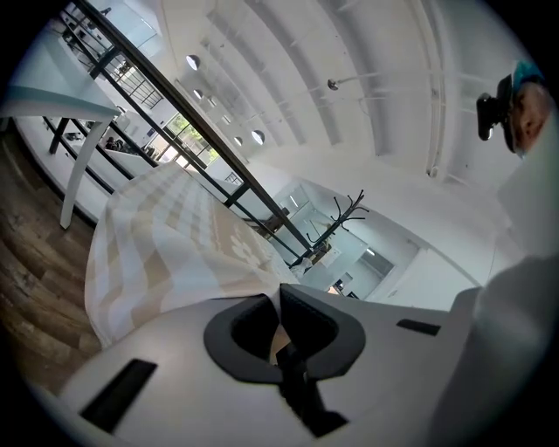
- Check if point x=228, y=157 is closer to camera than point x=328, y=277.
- Yes
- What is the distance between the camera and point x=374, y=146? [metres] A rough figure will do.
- 2.3 meters
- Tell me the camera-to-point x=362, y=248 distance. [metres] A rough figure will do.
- 3.3 meters
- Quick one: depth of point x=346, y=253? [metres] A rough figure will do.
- 3.4 meters
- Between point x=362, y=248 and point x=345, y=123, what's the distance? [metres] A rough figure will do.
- 3.4 meters
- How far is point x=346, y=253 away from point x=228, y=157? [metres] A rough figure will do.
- 3.7 meters
